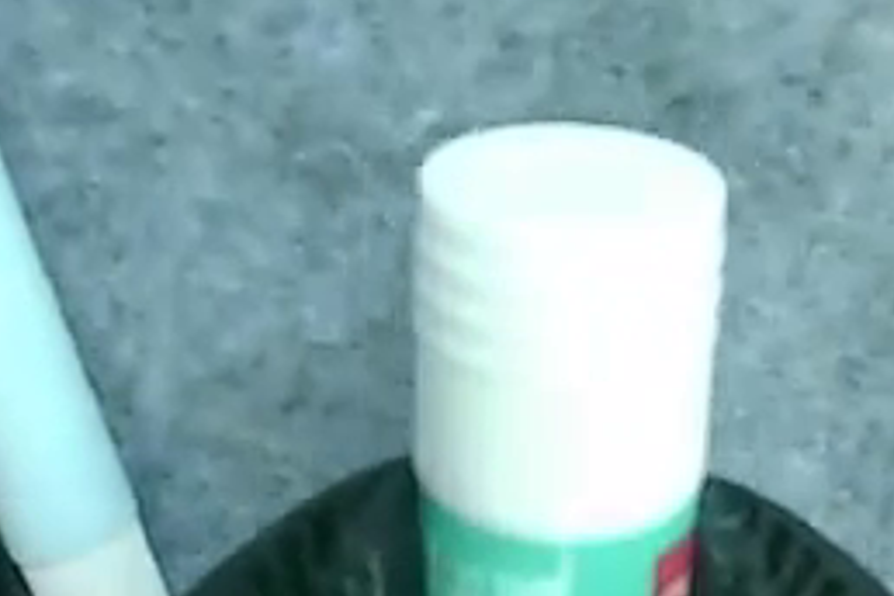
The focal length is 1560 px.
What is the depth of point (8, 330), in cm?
13.8
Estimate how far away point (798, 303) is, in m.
0.148
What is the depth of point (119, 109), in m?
0.142
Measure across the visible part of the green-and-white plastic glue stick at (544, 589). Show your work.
Actual span ≈ 2.0 cm
Endpoints: (428, 587), (688, 593)
Apparent span = √((688 - 428)² + (593 - 587)²) = 260 px
